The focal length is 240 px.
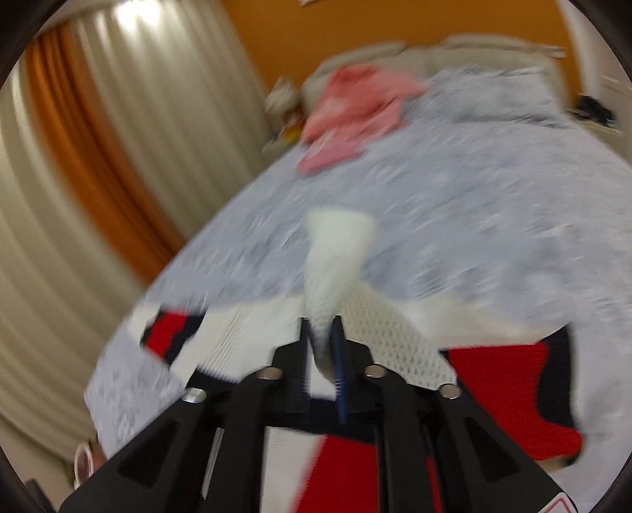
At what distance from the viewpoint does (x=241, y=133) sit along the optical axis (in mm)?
1652

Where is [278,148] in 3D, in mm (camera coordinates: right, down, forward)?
(-308, -910, 1747)

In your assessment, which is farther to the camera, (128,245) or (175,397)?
(128,245)

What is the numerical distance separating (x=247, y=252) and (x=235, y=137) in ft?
4.757

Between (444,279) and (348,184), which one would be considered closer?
(444,279)

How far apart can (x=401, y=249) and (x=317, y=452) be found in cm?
33.8

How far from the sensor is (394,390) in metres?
0.069

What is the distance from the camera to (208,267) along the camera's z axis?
615 mm

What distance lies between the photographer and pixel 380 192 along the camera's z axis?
573 millimetres

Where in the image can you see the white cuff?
(336, 253)

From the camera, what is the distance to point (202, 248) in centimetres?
72.4

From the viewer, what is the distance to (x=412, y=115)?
37.04 inches

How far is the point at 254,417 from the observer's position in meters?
0.060

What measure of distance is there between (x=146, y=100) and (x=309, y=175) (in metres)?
1.205

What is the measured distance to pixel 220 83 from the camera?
1.373 metres

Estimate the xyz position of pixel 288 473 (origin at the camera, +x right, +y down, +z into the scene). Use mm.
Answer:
(-33, 233, 199)

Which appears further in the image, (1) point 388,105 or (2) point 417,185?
(1) point 388,105

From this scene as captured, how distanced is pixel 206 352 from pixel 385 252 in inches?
14.50
